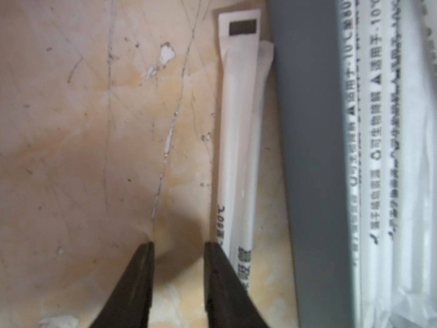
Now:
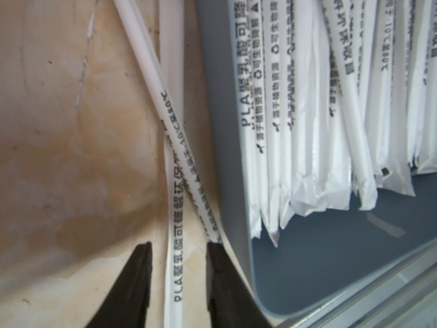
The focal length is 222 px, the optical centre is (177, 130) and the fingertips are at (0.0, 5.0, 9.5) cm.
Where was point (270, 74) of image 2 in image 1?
[369, 181]
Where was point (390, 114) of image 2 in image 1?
out of view
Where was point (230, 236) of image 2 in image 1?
out of view
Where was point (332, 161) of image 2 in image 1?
out of view
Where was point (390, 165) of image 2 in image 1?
out of view
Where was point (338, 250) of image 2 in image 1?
out of view
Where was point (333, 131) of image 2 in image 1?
out of view
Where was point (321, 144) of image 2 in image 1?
[434, 255]
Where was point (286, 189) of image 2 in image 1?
[384, 303]
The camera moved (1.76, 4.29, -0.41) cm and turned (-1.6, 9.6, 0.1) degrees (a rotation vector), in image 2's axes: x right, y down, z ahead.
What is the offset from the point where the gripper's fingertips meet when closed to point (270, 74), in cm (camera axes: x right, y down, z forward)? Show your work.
In image 1: (369, 181)
Lens distortion: small
With the camera's turn undone = (369, 181) rotated by (1.6, -9.6, -0.1) degrees = (311, 169)
Parallax in y = 169 - 74 = 95 px
Pixels from centre = 169 - 130 = 39 px
Depth = (focal length × move down - pixels from centre × move ahead) / parallax = (222 × 4.29 - 39 × (-0.41)) / 95 = (952.38 - (-15.99)) / 95 = 968.37 / 95 = 10.2 cm
Right of the camera ≈ 4.3 cm
Down from the camera ≈ -2.4 cm
Offset = (right, down, depth) - fingertips = (4.3, -2.4, 10.2) - (0.0, 5.0, 9.5) = (4.3, -7.4, 0.7) cm
Between the fingers? no
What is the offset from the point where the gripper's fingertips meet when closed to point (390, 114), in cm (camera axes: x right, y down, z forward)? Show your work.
In image 1: out of view, so can't triangulate
Depth by eye ≈ 13.9 cm
Right of the camera = (x - centre x) × depth / focal length = (390 - 177) × 13.9 / 222 = 13.3 cm
Down from the camera = (y - centre y) × depth / focal length = (114 - 130) × 13.9 / 222 = -1.0 cm
Offset = (right, down, depth) - fingertips = (13.3, -1.0, 13.9) - (0.0, 5.0, 9.5) = (13.3, -6.0, 4.4) cm
Between the fingers? no
